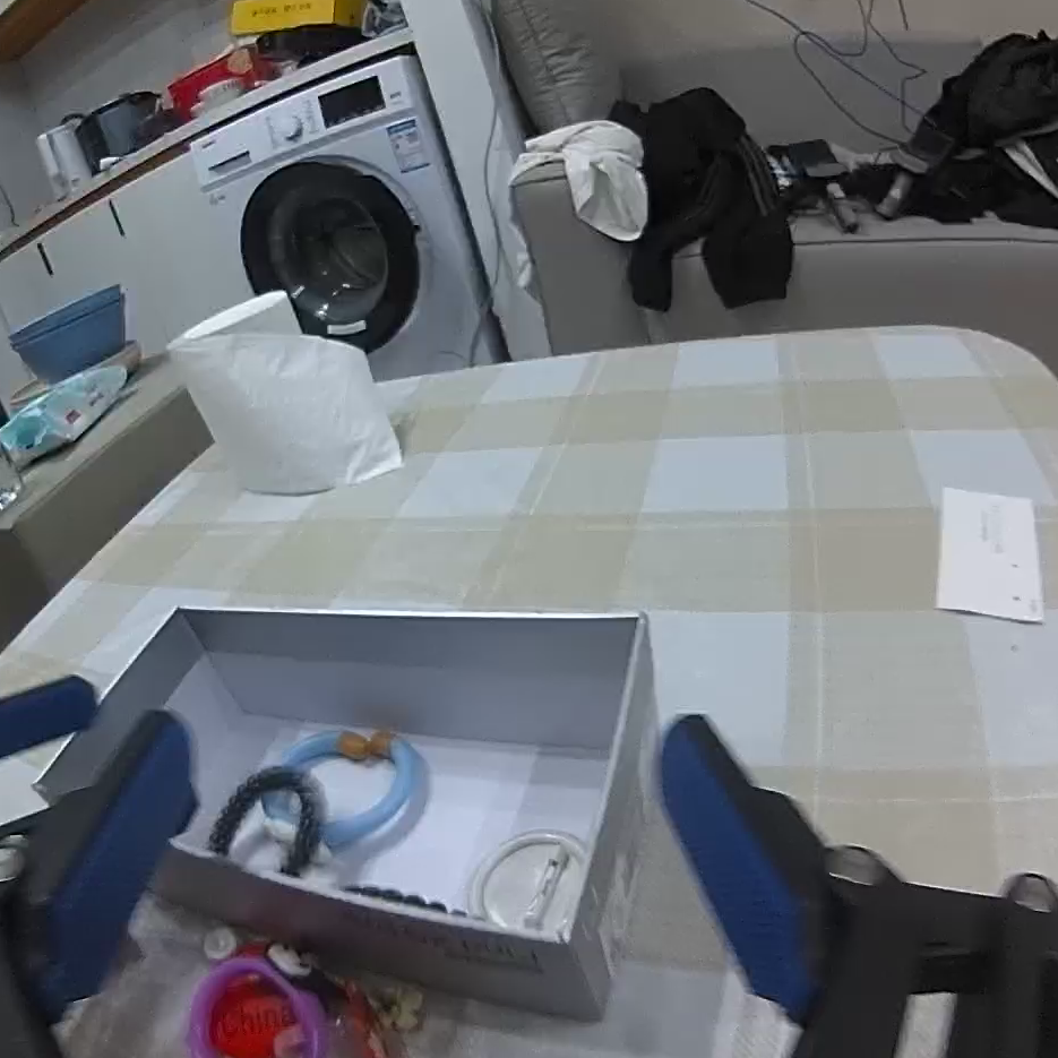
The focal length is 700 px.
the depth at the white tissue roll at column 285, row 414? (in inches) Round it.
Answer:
about 18 in
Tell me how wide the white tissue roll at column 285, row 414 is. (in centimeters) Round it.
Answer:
about 13 cm
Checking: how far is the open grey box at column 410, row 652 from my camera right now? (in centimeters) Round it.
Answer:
about 23 cm
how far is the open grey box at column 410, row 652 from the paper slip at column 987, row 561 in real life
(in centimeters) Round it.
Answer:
about 24 cm
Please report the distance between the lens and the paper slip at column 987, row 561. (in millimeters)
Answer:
about 225 mm
